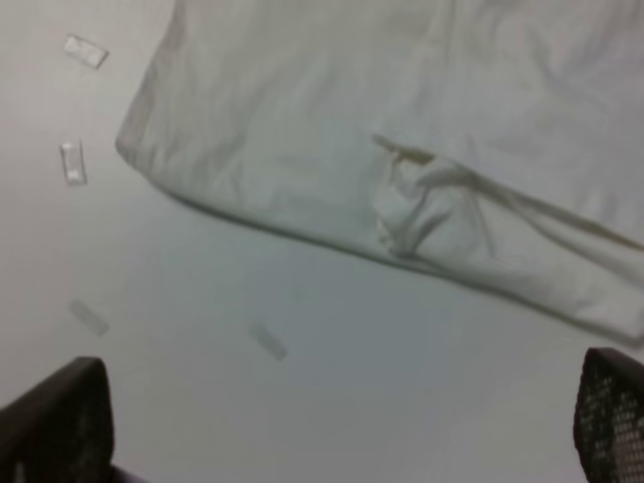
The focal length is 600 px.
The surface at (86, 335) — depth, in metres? 0.419 m
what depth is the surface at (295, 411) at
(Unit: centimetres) 40.8 cm
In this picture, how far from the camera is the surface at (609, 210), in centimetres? 40.4 cm
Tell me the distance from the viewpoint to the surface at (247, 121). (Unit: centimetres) 40.8 cm
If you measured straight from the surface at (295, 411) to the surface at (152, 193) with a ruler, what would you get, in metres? 0.179 m
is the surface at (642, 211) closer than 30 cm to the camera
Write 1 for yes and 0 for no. 0
